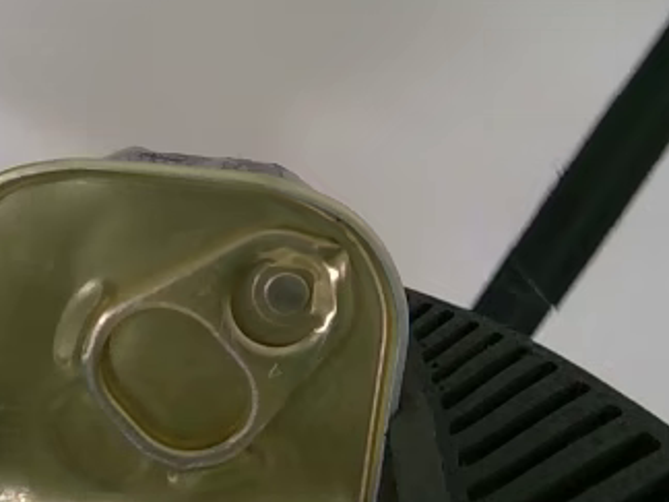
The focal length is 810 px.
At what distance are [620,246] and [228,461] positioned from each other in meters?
0.154

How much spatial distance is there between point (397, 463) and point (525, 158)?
14.1 cm

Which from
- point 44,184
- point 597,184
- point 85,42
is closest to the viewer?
point 44,184

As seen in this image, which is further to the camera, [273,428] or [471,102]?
[471,102]

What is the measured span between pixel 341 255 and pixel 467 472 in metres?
0.027

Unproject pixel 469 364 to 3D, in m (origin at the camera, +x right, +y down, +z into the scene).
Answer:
(0.016, 0.014, 0.100)

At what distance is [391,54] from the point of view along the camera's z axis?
0.204 metres

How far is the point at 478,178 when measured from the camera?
211mm

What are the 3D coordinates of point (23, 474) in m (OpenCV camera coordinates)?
(-0.036, 0.026, 0.090)

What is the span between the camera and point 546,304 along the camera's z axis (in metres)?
0.218

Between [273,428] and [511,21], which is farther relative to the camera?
[511,21]

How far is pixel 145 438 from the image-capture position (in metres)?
0.091

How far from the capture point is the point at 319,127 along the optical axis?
20.2 centimetres

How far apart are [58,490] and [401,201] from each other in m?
0.133

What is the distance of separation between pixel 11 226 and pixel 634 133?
17.3cm

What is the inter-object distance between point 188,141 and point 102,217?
11.1 centimetres

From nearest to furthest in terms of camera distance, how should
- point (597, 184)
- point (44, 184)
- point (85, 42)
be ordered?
point (44, 184) → point (85, 42) → point (597, 184)

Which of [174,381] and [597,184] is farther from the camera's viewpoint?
[597,184]

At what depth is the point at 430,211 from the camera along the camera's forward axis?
0.210 meters

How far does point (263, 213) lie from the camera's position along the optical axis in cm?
9.2

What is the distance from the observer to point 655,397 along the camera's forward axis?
0.227 metres

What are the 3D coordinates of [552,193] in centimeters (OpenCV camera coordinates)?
(5.4, -1.5, 21.5)

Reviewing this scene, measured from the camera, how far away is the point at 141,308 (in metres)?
0.090
